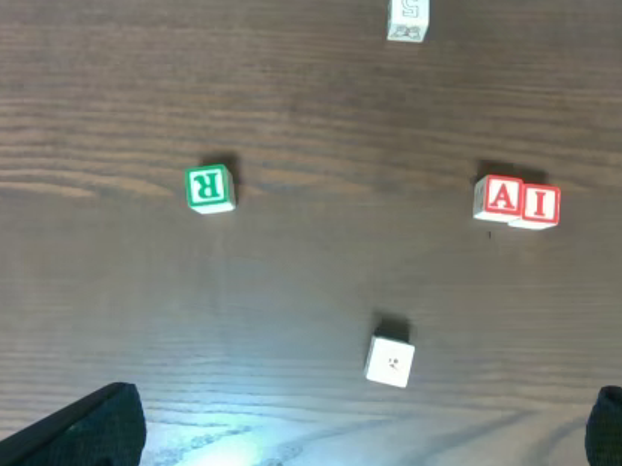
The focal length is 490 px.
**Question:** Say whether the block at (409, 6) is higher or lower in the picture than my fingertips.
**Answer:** higher

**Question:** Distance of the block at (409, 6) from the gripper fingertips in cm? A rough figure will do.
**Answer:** 36 centimetres

